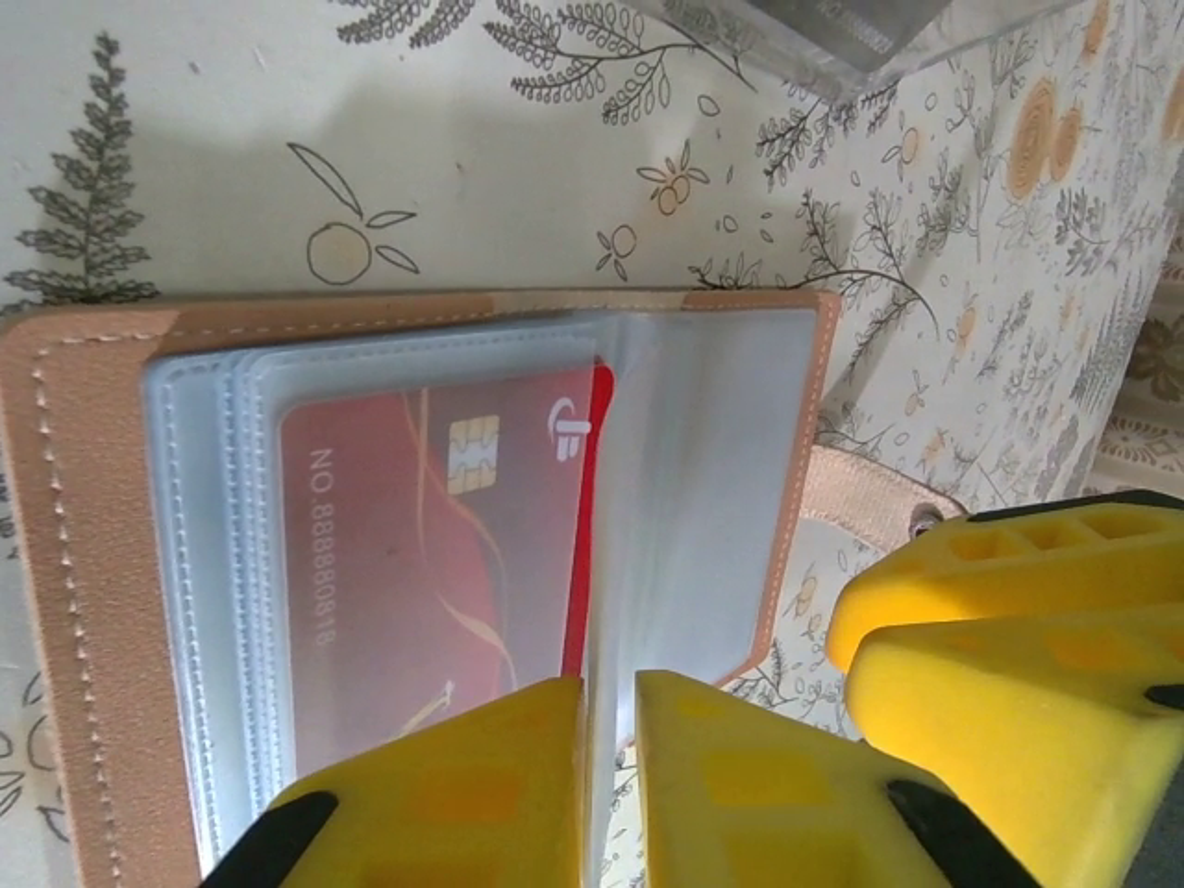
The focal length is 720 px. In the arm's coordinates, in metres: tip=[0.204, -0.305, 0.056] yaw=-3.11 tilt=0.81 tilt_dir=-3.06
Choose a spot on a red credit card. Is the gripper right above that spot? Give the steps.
Red credit card: pixel (426, 555)
Going straight down, the gripper lands at: (477, 617)
Error right in the image ~ -0.008 m
Error up in the image ~ 0.014 m
Image right, in the arm's axes = (cos(yaw), sin(yaw)) = (cos(-3.11), sin(-3.11)) = (-1.000, -0.032)
Image up, in the arm's axes = (-sin(yaw), cos(yaw)) = (0.032, -1.000)
Move = error right * image right + error up * image up = -0.008 * (-1.000, -0.032) + 0.014 * (0.032, -1.000) = (0.008, -0.014) m
Target = tip + move = (0.204, -0.305) + (0.008, -0.014) = (0.212, -0.319) m
Length of the move = sqrt(0.008**2 + (-0.014)**2) = 0.016 m
Lined up (within 0.02 m)? 0.016 < 0.02, so yes
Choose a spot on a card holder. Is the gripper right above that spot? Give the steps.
Card holder: pixel (102, 555)
Going straight down, the gripper lands at: (477, 617)
Error right in the image ~ -0.043 m
Error up in the image ~ 0.027 m
Image right, in the arm's axes = (cos(yaw), sin(yaw)) = (cos(-3.11), sin(-3.11)) = (-1.000, -0.032)
Image up, in the arm's axes = (-sin(yaw), cos(yaw)) = (0.032, -1.000)
Move = error right * image right + error up * image up = -0.043 * (-1.000, -0.032) + 0.027 * (0.032, -1.000) = (0.044, -0.026) m
Target = tip + move = (0.204, -0.305) + (0.044, -0.026) = (0.248, -0.331) m
Length of the move = sqrt(0.044**2 + (-0.026)**2) = 0.051 m
Lined up (within 0.02 m)? 0.051 >= 0.02, so no
